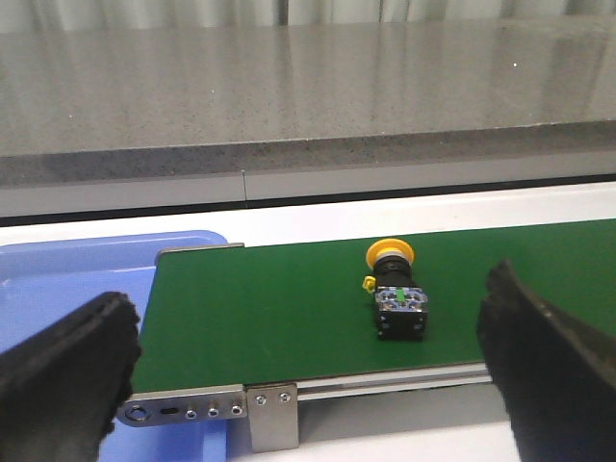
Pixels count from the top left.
**Question:** Were the button located at (395, 294) dragged directly away from the gripper, would it drift right or left in this view?
**Answer:** right

**Question:** Tap the belt located at (270, 308) on its side nearest the button located at (395, 294). Does it scoot right or left as the camera sees it?
**Answer:** left

